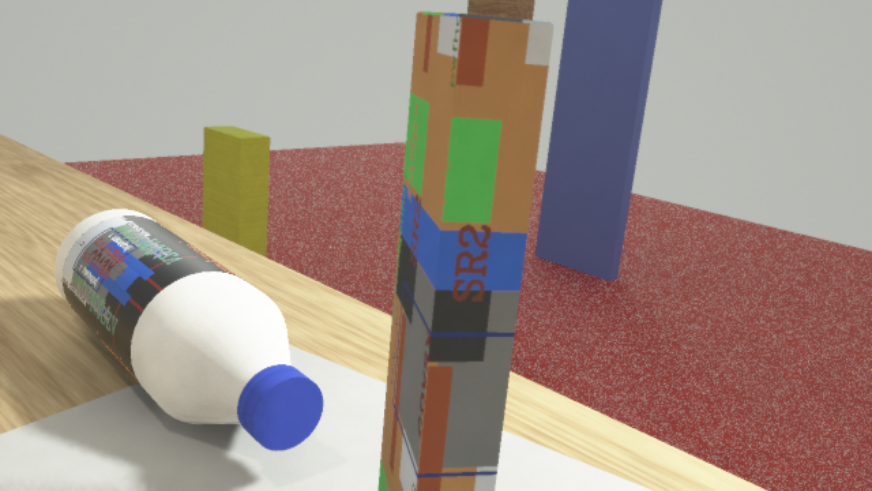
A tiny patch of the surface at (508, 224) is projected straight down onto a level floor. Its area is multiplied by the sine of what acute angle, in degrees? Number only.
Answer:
0
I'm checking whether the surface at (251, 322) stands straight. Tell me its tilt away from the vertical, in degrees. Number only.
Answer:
62
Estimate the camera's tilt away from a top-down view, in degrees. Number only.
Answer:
74
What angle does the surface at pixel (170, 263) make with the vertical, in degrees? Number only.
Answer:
77
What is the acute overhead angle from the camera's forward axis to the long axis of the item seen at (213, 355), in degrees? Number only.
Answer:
41
